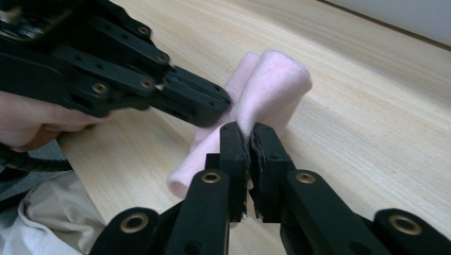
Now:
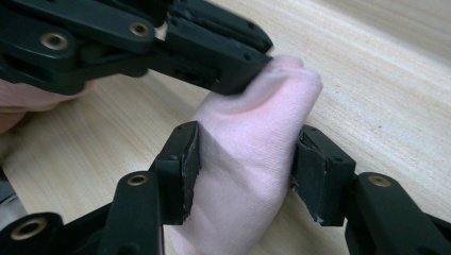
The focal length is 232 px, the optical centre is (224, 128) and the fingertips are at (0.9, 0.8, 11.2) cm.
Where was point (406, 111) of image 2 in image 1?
[344, 97]
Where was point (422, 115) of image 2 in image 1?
[355, 100]
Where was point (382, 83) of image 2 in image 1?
[330, 80]
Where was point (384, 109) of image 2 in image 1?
[331, 97]
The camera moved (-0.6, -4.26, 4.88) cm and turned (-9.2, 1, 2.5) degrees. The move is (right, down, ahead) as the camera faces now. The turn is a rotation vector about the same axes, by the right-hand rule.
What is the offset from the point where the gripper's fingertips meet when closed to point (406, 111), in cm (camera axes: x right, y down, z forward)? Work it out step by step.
Match in image 1: (344, 97)
Lens distortion: small
Without the rotation = (344, 97) rotated by (9.2, -1, -2.5) degrees = (341, 53)
Disparity in x = 341 - 406 = -65 px
Pixels from centre = 341 - 224 = 117 px
Depth = (focal length * move right - pixels from centre * move ahead) / disparity = (232 * (-0.6) - 117 * 4.88) / (-65) = (-139.2 - 570.96) / (-65) = -710.16 / (-65) = 10.9 cm
Right of the camera = (x - centre x) * depth / focal length = (406 - 224) * 10.9 / 232 = 8.6 cm
Down from the camera = (y - centre y) * depth / focal length = (111 - 128) * 10.9 / 232 = -0.8 cm
Offset = (right, down, depth) - fingertips = (8.6, -0.8, 10.9) - (0.9, 0.8, 11.2) = (7.7, -1.6, -0.3) cm
If I closed now, would that point be between the fingertips? no
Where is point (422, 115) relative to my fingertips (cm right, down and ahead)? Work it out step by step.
Match in image 1: (355, 100)
Lens distortion: small
Without the rotation = (355, 100) rotated by (9.2, -1, -2.5) degrees = (352, 56)
Disparity in x = 352 - 422 = -70 px
Pixels from centre = 352 - 224 = 128 px
Depth = (focal length * move right - pixels from centre * move ahead) / disparity = (232 * (-0.6) - 128 * 4.88) / (-70) = (-139.2 - 624.64) / (-70) = -763.84 / (-70) = 10.9 cm
Right of the camera = (x - centre x) * depth / focal length = (422 - 224) * 10.9 / 232 = 9.3 cm
Down from the camera = (y - centre y) * depth / focal length = (115 - 128) * 10.9 / 232 = -0.6 cm
Offset = (right, down, depth) - fingertips = (9.3, -0.6, 10.9) - (0.9, 0.8, 11.2) = (8.4, -1.4, -0.3) cm
If I closed now, would that point be between the fingertips? no
